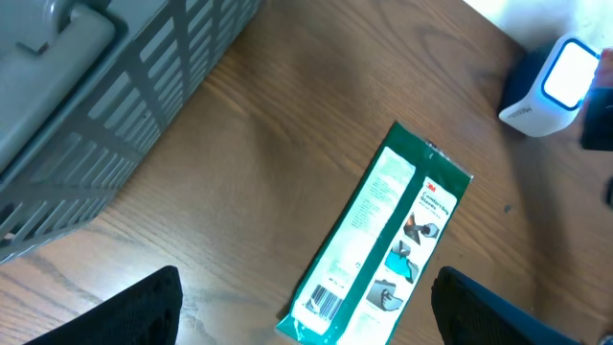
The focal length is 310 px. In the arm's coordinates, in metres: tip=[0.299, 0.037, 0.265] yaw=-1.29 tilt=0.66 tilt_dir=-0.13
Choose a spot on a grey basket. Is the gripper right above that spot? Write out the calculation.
Grey basket: at (67, 169)
Spot straight below the gripper: (235, 234)
Gap right in the picture ≈ -0.097 m
Gap up in the picture ≈ 0.042 m
Picture right, in the arm's axes = (cos(yaw), sin(yaw)) = (cos(-1.29), sin(-1.29)) = (0.277, -0.961)
Picture up, in the arm's axes = (-sin(yaw), cos(yaw)) = (0.961, 0.277)
Move = gap right × picture right + gap up × picture up = -0.097 × (0.277, -0.961) + 0.042 × (0.961, 0.277) = (0.013, 0.105) m
New position = tip + move = (0.299, 0.037) + (0.013, 0.105) = (0.312, 0.142) m
Length of the move = √(0.013² + 0.105²) = 0.106 m
Lined up (within 0.02 m)? 0.106 ≥ 0.02, so no
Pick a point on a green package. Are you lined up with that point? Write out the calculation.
Green package: at (356, 287)
Spot straight below the gripper: (235, 234)
Gap right in the picture ≈ 0.143 m
Gap up in the picture ≈ -0.062 m
Picture right, in the arm's axes = (cos(yaw), sin(yaw)) = (cos(-1.29), sin(-1.29)) = (0.277, -0.961)
Picture up, in the arm's axes = (-sin(yaw), cos(yaw)) = (0.961, 0.277)
Move = gap right × picture right + gap up × picture up = 0.143 × (0.277, -0.961) + (-0.062) × (0.961, 0.277) = (-0.020, -0.155) m
New position = tip + move = (0.299, 0.037) + (-0.020, -0.155) = (0.279, -0.118) m
Length of the move = √((-0.020)² + (-0.155)²) = 0.156 m
Lined up (within 0.02 m)? 0.156 ≥ 0.02, so no
